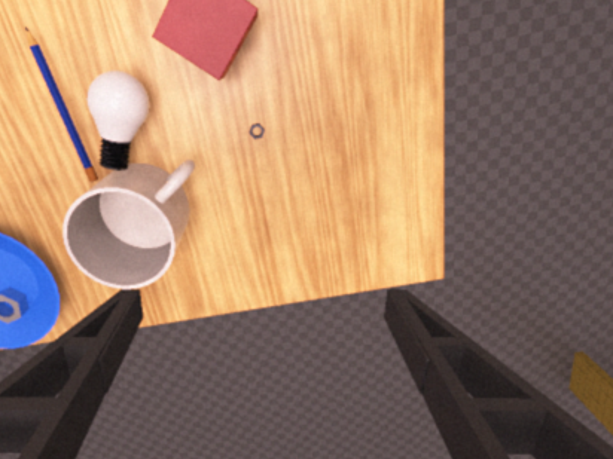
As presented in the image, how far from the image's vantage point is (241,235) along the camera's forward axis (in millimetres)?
430

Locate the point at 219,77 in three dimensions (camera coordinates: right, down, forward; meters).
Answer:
(-0.068, -0.115, 0.318)

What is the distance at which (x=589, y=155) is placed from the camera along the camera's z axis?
1469 millimetres

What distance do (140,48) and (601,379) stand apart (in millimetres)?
1931

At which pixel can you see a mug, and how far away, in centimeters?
[128, 226], 40.8 centimeters

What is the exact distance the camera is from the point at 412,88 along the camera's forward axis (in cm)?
39.4

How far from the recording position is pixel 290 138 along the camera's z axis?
39.8cm

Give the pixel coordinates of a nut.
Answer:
(261, 134)

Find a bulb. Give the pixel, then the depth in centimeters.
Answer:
[116,115], 32.6 centimeters

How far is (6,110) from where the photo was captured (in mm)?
357

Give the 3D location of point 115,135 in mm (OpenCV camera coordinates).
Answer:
(-163, -79, 340)

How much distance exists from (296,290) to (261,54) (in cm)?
24.2

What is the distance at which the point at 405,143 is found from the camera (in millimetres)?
413

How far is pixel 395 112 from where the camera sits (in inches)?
15.77

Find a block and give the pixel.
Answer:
[206,21]

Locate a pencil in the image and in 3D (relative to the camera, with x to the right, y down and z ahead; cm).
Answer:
(61, 106), at (-22.0, -11.0, 35.4)

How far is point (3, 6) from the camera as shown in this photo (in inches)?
12.93
